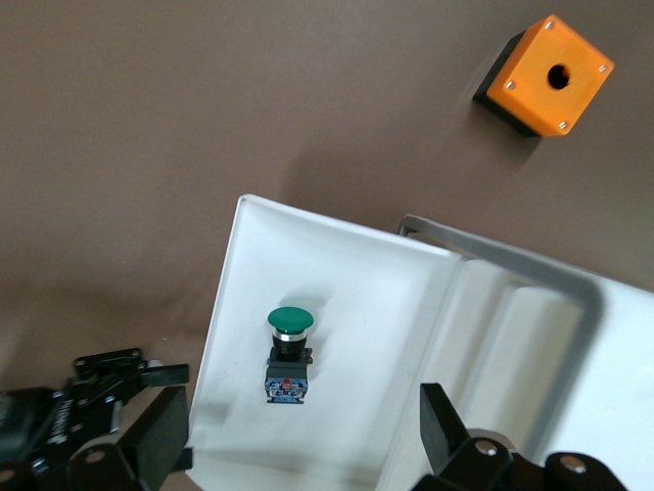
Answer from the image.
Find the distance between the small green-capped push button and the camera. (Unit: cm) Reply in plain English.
Seen from the camera, the small green-capped push button lies at a depth of 32.9cm.
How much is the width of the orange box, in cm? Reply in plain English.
Width-wise, the orange box comes in at 9.5cm.
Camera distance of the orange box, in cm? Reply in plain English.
Looking through the camera, the orange box is about 35.4cm away.
